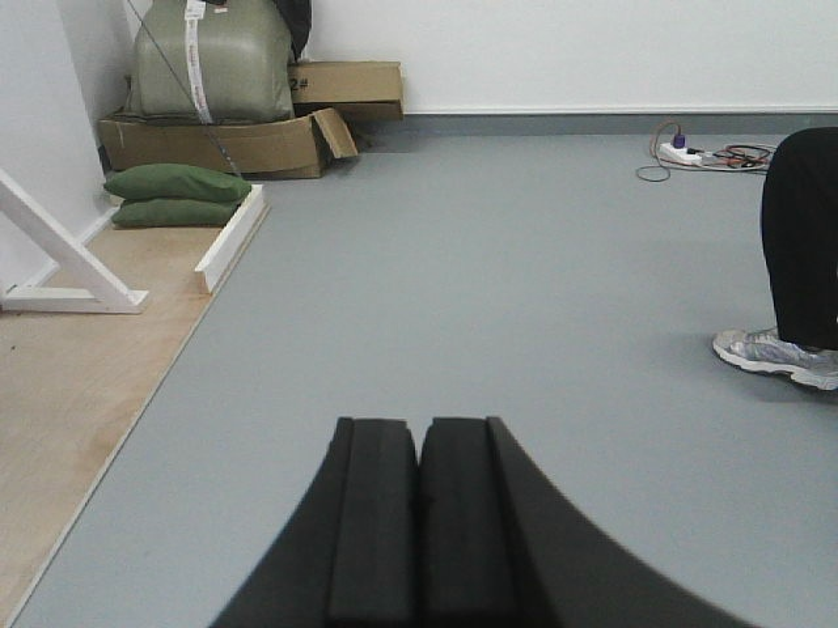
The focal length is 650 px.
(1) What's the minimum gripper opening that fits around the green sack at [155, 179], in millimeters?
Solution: 115
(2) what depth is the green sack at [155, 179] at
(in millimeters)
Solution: 2251
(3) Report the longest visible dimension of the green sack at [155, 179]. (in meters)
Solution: 0.481
